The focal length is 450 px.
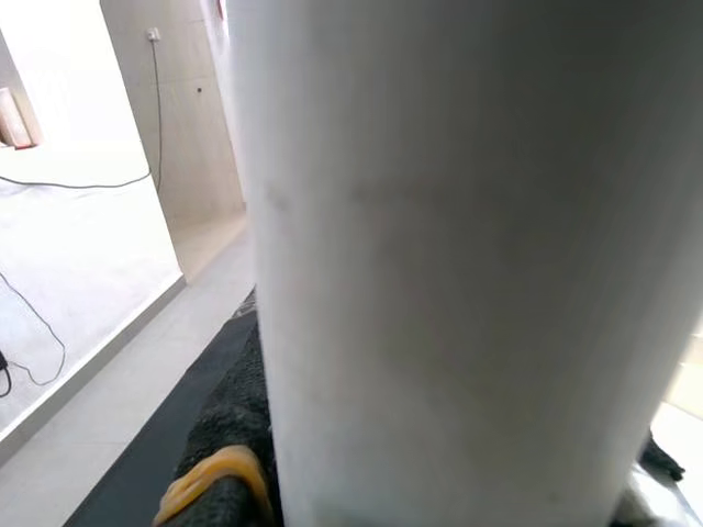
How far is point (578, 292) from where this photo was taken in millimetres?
48

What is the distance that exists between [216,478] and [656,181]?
2.55 inches

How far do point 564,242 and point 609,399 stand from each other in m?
0.023

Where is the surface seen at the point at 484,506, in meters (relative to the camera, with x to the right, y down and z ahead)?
(0.019, 0.034, 0.061)

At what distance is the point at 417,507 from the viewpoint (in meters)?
0.062

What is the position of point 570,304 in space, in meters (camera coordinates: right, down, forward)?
(0.024, 0.005, 0.048)

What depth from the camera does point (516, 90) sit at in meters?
0.042

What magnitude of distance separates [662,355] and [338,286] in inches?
1.61

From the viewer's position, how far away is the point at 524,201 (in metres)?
0.045

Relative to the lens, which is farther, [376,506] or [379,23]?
[376,506]

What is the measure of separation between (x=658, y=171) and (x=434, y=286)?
0.083 ft

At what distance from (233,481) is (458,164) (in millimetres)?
51

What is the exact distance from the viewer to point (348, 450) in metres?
0.061

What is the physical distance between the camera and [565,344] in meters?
0.050

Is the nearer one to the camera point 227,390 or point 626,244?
point 626,244

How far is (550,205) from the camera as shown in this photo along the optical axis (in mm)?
45

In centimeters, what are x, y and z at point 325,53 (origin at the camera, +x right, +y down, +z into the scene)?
(-0.3, -2.1, 4.5)

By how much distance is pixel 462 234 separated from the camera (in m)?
0.047

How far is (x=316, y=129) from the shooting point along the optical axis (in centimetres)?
4.8

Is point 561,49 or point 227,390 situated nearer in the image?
point 561,49
